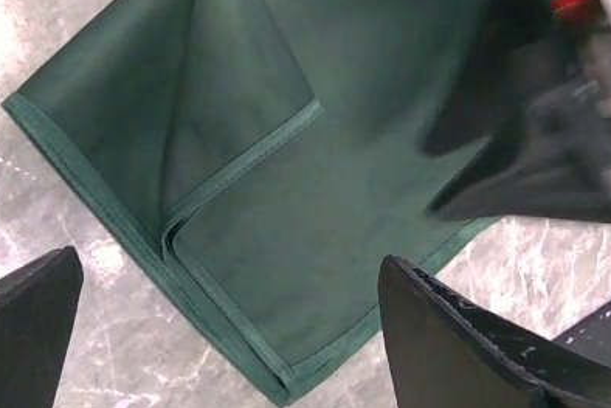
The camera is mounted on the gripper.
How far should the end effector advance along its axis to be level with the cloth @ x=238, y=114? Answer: 15.4 cm
